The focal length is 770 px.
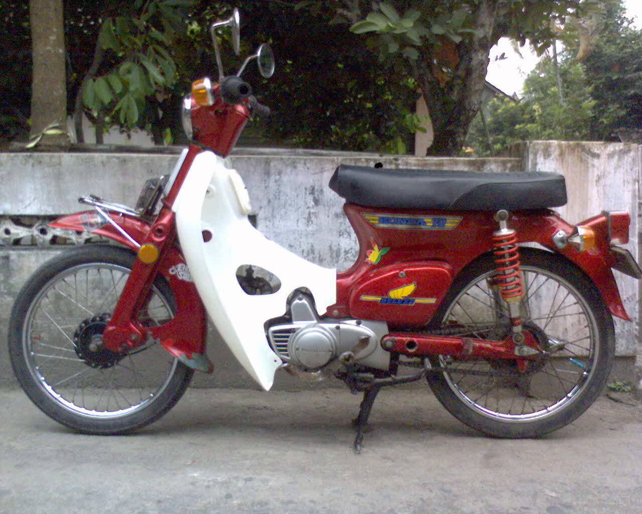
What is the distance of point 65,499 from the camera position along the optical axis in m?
2.68

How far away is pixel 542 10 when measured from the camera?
172 inches

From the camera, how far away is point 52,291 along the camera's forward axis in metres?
3.74

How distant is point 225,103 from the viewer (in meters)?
3.15

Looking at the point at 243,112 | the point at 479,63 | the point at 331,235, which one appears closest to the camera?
the point at 243,112

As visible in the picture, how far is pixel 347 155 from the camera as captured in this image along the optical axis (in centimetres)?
451

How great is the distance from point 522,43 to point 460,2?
838mm

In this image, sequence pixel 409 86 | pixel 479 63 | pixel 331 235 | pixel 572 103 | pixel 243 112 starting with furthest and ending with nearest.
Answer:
1. pixel 572 103
2. pixel 409 86
3. pixel 479 63
4. pixel 331 235
5. pixel 243 112

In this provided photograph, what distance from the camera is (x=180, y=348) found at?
328 cm

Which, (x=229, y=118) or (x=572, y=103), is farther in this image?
(x=572, y=103)

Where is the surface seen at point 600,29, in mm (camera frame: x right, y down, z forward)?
(6580, -5362, 18219)

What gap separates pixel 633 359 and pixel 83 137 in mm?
3766

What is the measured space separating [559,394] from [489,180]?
1.34 m

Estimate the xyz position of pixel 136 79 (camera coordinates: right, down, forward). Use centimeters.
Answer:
(-101, -98, 424)

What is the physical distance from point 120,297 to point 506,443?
1.75m

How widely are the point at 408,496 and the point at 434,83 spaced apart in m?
2.90

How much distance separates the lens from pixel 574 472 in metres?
3.00

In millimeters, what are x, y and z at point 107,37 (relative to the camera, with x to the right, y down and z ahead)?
(-1224, -1256, 4422)

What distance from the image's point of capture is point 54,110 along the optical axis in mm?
4445

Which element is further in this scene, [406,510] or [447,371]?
[447,371]

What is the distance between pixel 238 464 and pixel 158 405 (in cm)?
50

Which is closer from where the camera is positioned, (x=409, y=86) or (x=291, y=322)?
(x=291, y=322)

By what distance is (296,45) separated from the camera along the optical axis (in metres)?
5.99
